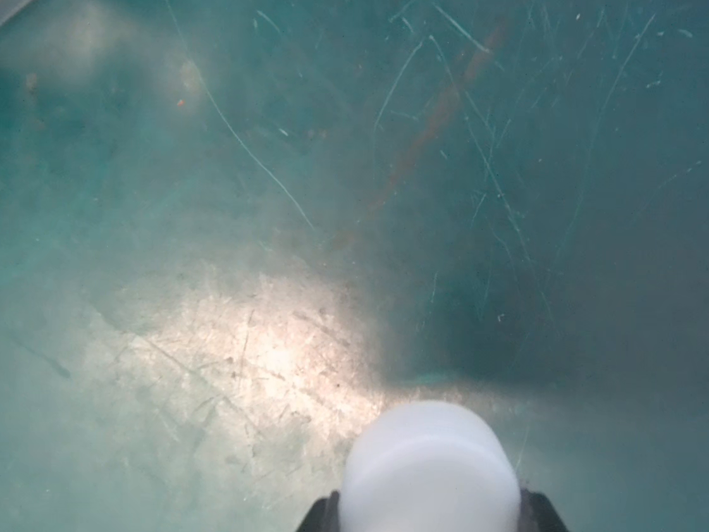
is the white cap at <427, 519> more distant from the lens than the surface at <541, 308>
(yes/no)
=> no
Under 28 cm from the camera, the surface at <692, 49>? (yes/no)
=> yes
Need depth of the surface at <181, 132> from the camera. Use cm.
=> 15.3 cm
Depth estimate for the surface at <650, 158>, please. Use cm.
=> 13.2 cm
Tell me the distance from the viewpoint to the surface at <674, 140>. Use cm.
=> 13.0 cm
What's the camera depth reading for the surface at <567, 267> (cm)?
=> 13.9 cm
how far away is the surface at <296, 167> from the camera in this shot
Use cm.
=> 14.9 cm
